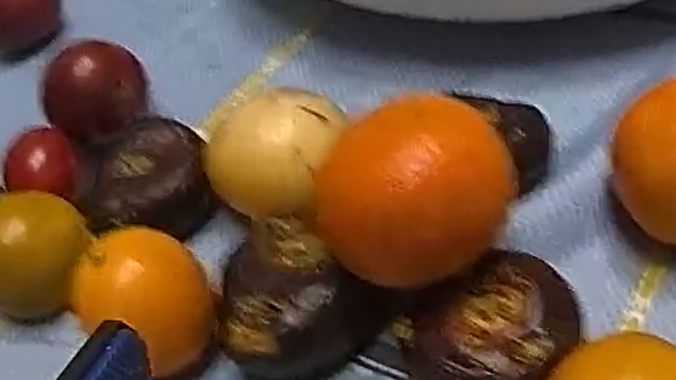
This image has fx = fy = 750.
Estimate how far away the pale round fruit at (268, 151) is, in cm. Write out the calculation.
Physical span: about 3.7 cm
Edges: (243, 213), (295, 89)
Span in pixels = sqrt((295 - 243)^2 + (213 - 89)^2) = 134 px
Distance = focal length * physical span / span in pixels = 750 * 3.7 / 134 = 20.7 cm
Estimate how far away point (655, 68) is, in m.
0.243
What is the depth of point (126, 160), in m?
0.207
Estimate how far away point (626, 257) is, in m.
0.189
